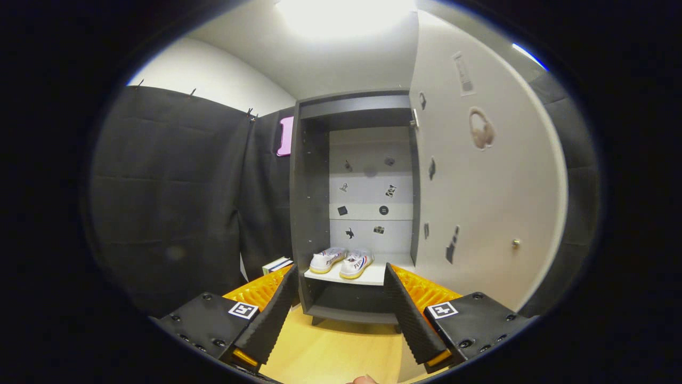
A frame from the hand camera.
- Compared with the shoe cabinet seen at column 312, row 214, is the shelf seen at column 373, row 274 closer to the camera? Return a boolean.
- True
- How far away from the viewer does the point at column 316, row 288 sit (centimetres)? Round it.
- That's 55 centimetres.
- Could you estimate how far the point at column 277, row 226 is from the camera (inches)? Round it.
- 38 inches, roughly.
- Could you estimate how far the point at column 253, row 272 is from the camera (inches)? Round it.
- Close to 37 inches.
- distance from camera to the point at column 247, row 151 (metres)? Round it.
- 1.01 metres.
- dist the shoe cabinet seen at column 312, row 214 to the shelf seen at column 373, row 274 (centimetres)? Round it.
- Best guess: 30 centimetres.
